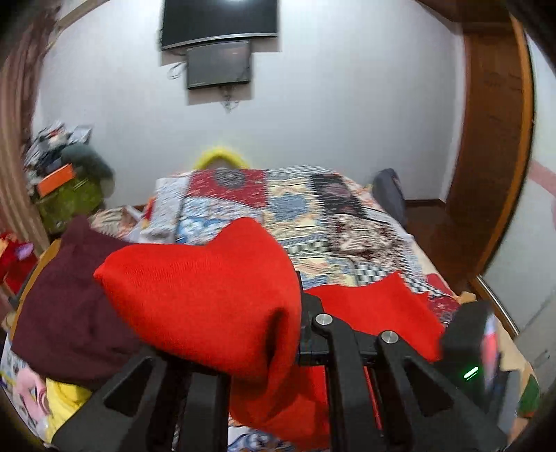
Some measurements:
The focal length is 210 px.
Which has the larger distance to the camera, the patchwork quilt at (x=312, y=208) or the large red garment at (x=208, y=298)?
Looks like the patchwork quilt.
So how far away from us is the spot at pixel (x=367, y=102) in this picture?
Somewhere near 1.26 m.
So how far away from us is the spot at pixel (x=107, y=206) in this picture?
Close to 1.36 m.
The spot at pixel (x=436, y=167): less than 0.72 m from camera?
no
Which has more distance from the camera: the spot at pixel (x=384, y=129) or the spot at pixel (x=276, y=372)?
The more distant is the spot at pixel (x=384, y=129).
Depth estimate for the spot at pixel (x=434, y=144), please.
1.49 m, roughly.
Estimate the distance between the camera and the spot at pixel (x=292, y=357).
0.06 m, roughly.
